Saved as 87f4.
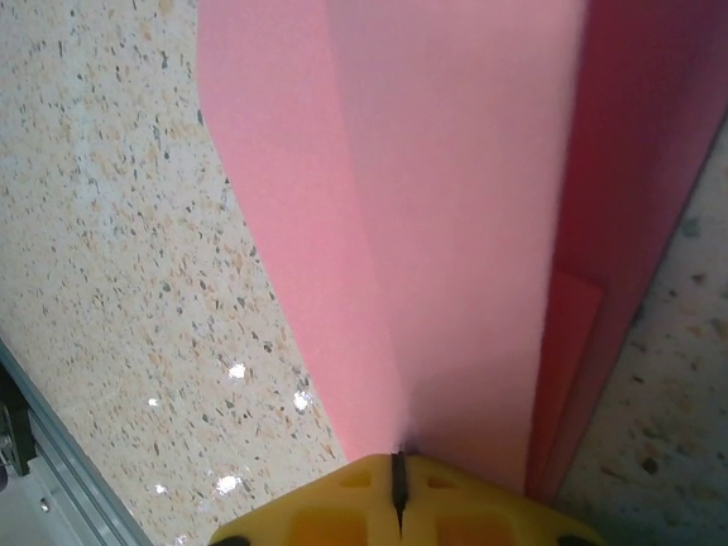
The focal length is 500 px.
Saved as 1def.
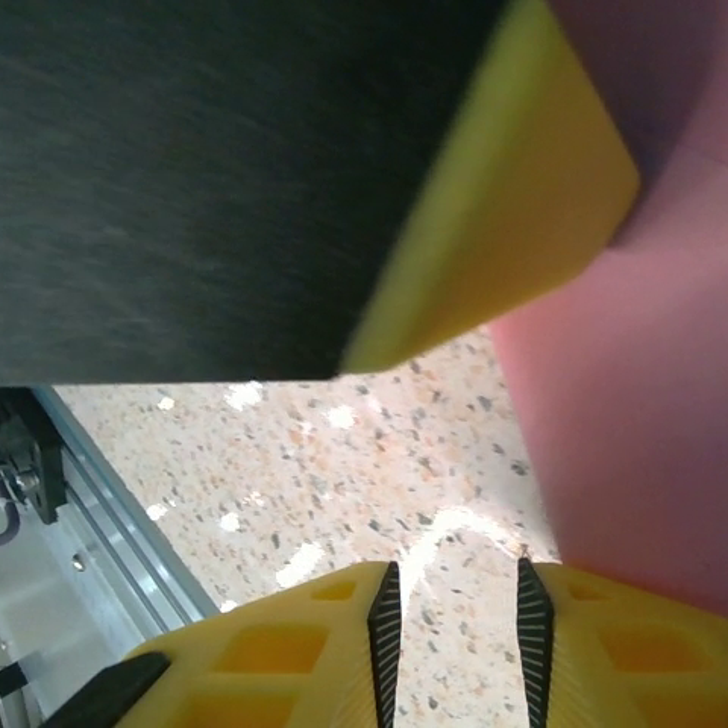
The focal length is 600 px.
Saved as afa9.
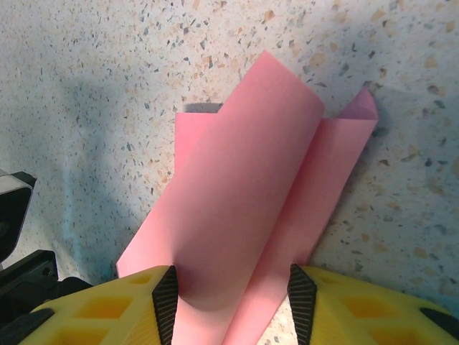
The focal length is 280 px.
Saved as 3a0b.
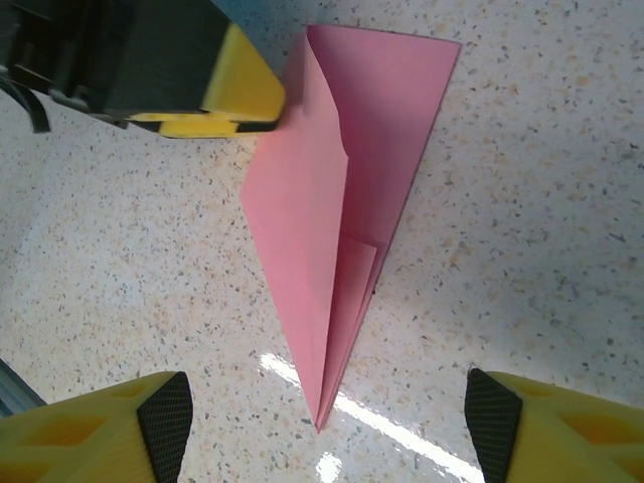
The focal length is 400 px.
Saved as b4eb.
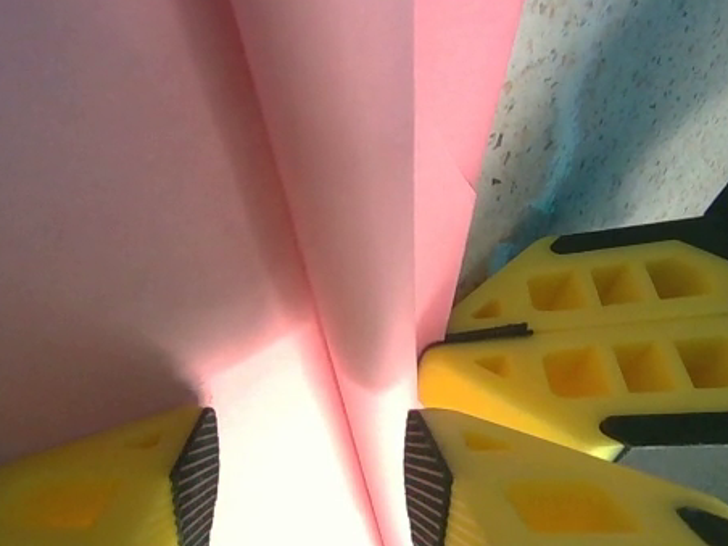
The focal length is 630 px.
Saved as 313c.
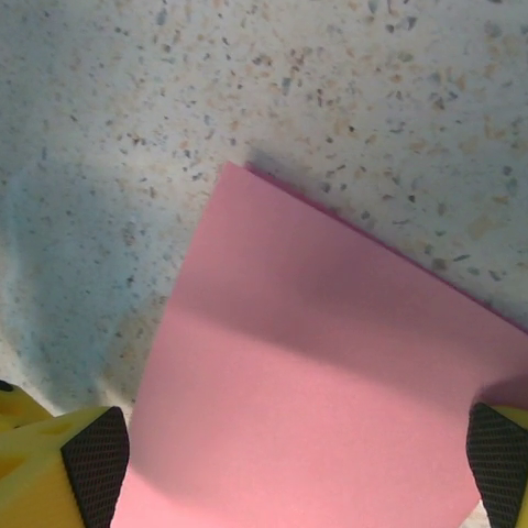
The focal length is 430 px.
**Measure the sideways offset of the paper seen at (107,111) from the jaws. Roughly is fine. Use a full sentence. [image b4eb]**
The sideways correction needed to align the end effector with the paper seen at (107,111) is 2 cm left.

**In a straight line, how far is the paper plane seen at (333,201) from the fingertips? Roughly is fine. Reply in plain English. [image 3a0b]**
Distance from the fingertips to the paper plane seen at (333,201): 11 cm.

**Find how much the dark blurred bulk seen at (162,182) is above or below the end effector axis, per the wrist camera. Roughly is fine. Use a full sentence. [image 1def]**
In the tool frame, the dark blurred bulk seen at (162,182)'s up/down displacement from the approach line is 7 cm up.

